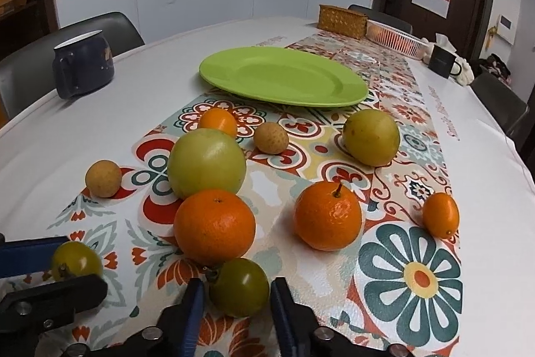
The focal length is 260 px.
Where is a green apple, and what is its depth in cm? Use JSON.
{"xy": [206, 159], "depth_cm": 13.9}
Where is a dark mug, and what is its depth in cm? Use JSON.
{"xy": [83, 59], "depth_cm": 25.3}
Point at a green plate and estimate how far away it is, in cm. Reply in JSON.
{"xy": [271, 74], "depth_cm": 30.7}
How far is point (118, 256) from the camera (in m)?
0.14
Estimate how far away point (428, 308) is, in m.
0.12
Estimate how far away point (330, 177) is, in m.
0.19
